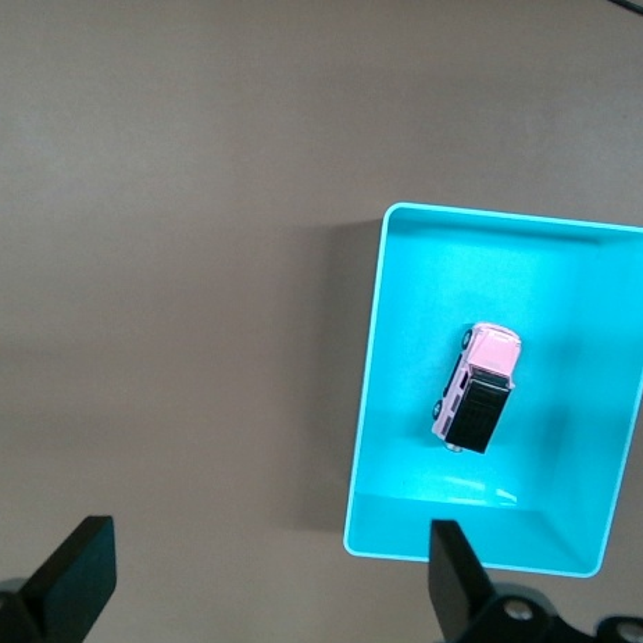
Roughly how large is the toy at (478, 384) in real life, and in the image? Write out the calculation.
Physical span ≈ 13.0 cm
Edges: (452, 448), (503, 327)
Span in pixels = √((503 − 452)² + (448 − 327)²) = 131 px
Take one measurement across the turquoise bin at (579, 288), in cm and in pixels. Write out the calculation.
Physical span ≈ 25.1 cm
Edges: (365, 375), (638, 408)
Span in pixels = √((638 − 365)² + (408 − 375)²) = 275 px
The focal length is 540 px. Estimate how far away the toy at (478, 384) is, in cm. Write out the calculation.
Depth = focal length × physical span / span in pixels = 540 × 13.0 / 131 = 53.6 cm
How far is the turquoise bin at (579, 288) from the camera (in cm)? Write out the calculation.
Depth = focal length × physical span / span in pixels = 540 × 25.1 / 275 = 49.3 cm
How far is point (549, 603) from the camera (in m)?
0.611
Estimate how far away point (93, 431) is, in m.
0.584
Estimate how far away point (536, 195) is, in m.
0.527
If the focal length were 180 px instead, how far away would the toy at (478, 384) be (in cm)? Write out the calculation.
Depth = focal length × physical span / span in pixels = 180 × 13.0 / 131 = 17.9 cm
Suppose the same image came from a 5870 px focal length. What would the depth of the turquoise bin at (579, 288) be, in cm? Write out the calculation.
Depth = focal length × physical span / span in pixels = 5870 × 25.1 / 275 = 535.8 cm
